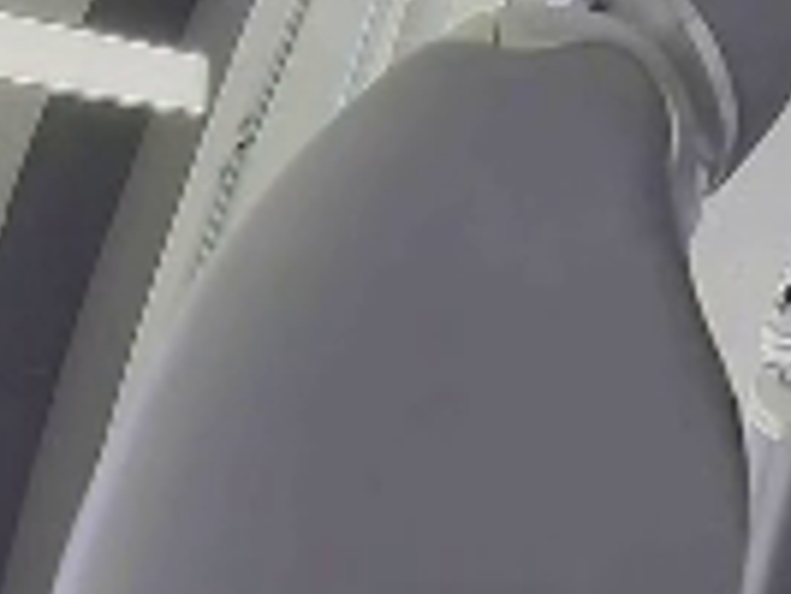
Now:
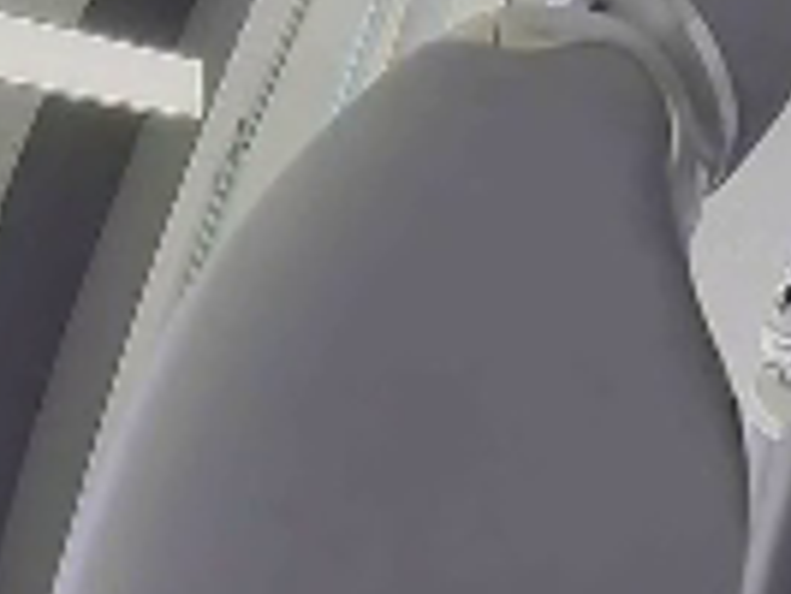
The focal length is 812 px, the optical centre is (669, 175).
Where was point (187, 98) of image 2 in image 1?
[191, 94]
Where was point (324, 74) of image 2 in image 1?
[327, 67]
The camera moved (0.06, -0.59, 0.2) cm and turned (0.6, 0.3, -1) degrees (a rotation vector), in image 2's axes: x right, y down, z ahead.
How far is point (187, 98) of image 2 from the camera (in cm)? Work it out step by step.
In image 1: (191, 94)
Lens distortion: too large to triangulate
Depth ≈ 120.6 cm
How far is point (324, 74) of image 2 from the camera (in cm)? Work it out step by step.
In image 1: (327, 67)
Lens distortion: too large to triangulate
Depth ≈ 150.4 cm
